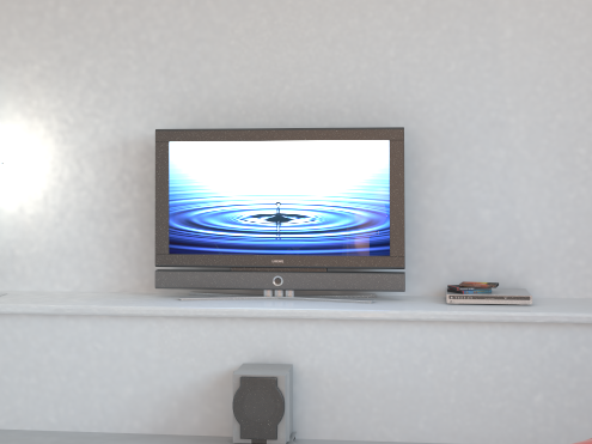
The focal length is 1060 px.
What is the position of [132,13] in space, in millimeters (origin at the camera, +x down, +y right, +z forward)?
(-1197, -944, 6021)

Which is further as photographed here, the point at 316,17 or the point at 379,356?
the point at 316,17

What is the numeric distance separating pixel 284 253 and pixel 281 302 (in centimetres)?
28

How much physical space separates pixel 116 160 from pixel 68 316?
1012 mm

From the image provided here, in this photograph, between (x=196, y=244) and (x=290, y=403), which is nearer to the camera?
(x=290, y=403)

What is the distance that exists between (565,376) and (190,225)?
2.09 metres

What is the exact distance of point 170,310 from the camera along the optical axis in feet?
17.7

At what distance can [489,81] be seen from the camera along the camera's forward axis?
580 centimetres

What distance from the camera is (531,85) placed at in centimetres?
577

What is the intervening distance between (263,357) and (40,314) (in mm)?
1175

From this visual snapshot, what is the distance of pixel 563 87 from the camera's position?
5751mm

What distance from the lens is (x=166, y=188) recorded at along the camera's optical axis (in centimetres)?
579

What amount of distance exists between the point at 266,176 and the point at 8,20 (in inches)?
71.7

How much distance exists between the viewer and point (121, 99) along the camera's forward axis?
6049 millimetres

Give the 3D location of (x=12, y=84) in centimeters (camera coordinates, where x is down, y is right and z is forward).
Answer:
(-80, -166, 612)

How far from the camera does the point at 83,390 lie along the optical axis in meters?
5.53

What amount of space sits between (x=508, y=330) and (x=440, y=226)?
0.83 m

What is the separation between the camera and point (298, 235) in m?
5.72

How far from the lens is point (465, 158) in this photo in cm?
583

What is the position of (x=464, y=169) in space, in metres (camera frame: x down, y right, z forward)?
(-0.29, 0.93, 5.84)

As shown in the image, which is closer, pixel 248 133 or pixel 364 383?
pixel 364 383
